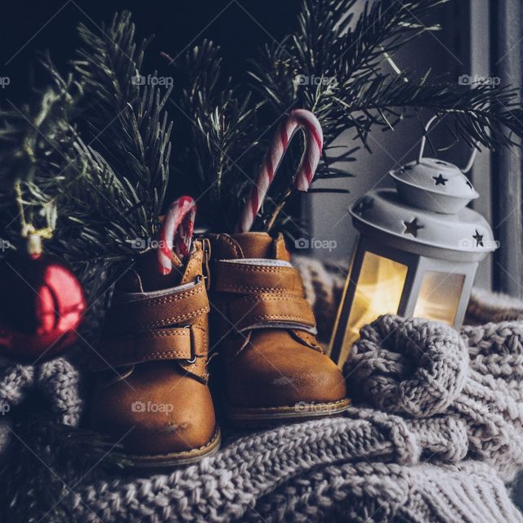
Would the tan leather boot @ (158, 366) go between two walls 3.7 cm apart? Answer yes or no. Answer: no
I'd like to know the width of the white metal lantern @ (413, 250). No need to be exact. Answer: approximately 9 cm
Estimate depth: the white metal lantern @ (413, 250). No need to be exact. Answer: approximately 55 cm
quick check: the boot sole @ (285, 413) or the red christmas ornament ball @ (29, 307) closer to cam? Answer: the red christmas ornament ball
